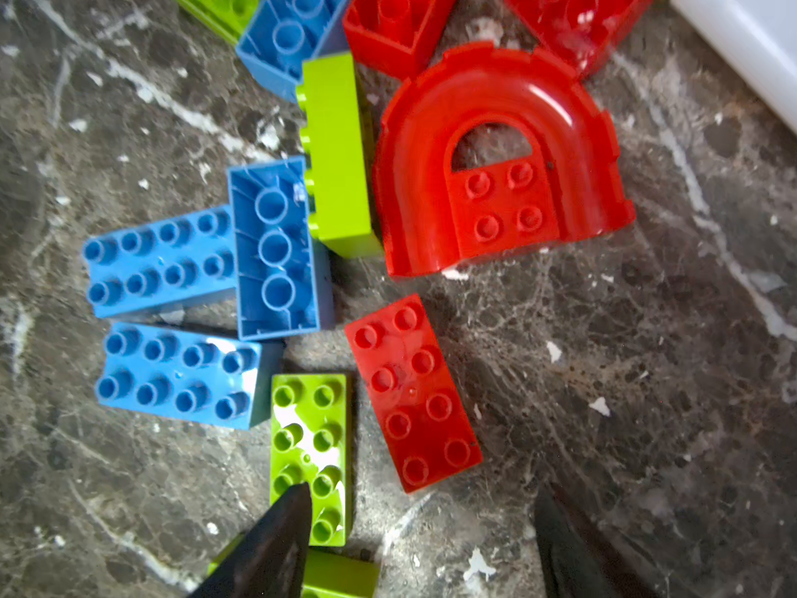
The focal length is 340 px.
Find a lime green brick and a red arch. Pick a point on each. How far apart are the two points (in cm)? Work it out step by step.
Lime green brick: pixel (310, 397), depth ≈ 13.8 cm
Red arch: pixel (552, 198), depth ≈ 13.1 cm
Gap across the image ≈ 12.3 cm
Depth gap = 13.8 - 13.1 = 0.7 cm
Distance = sqrt(gap across the image^2 + depth gap^2) = sqrt(12.3^2 + 0.7^2) = 12.3 cm
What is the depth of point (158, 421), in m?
0.15
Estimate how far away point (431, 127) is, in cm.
13.8
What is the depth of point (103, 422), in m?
0.15
